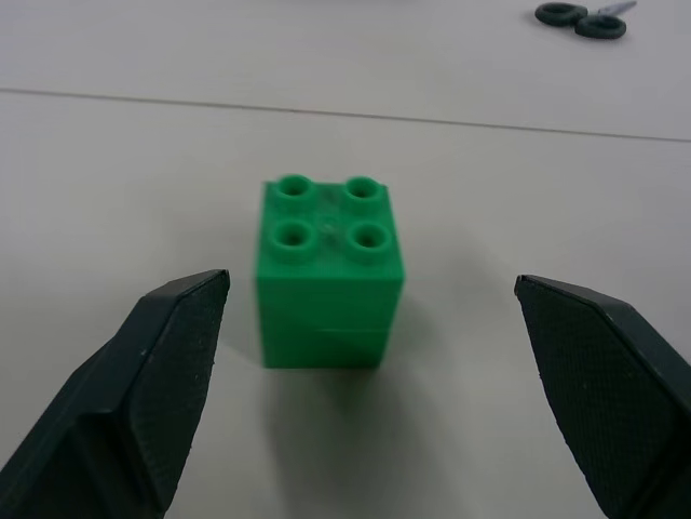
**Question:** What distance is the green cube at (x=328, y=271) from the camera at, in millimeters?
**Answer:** around 96mm

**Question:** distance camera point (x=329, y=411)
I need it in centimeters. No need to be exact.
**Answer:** around 11cm

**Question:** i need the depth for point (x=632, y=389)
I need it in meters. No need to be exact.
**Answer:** around 0.06m

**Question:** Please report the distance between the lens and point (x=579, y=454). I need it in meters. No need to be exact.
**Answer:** around 0.07m

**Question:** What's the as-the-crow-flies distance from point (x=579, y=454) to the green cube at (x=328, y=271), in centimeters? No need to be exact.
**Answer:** around 6cm

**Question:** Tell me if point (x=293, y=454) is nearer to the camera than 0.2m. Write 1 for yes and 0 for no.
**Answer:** 1

